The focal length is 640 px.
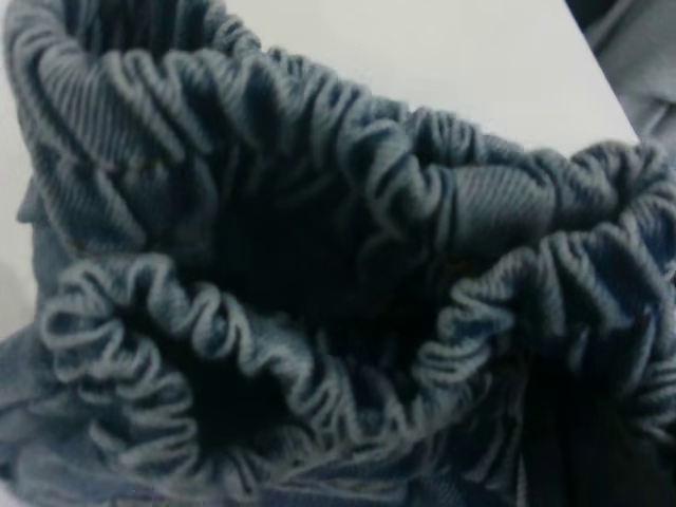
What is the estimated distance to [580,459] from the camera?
0.302 ft

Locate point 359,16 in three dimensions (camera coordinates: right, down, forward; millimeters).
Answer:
(11, -186, 494)

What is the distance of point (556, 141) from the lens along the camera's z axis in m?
0.555

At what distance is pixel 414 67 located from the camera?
503mm

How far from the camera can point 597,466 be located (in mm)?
90

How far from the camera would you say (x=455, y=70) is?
527 mm

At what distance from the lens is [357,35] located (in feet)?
1.592

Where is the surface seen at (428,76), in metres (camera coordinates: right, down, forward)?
(0.065, -0.144, 0.507)

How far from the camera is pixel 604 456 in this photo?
0.092 m

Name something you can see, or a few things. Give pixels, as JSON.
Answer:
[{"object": "darker blue gathered elastic waistband", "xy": [318, 265]}]

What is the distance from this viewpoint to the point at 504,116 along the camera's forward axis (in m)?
0.533
